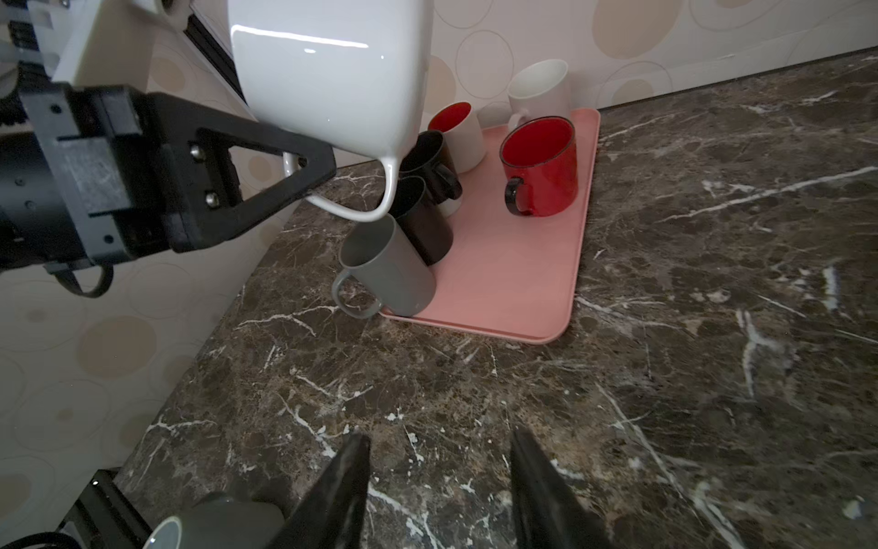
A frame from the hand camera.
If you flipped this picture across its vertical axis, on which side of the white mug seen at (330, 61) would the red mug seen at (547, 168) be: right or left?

Left.

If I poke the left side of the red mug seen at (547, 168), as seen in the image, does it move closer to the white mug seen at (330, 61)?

No.

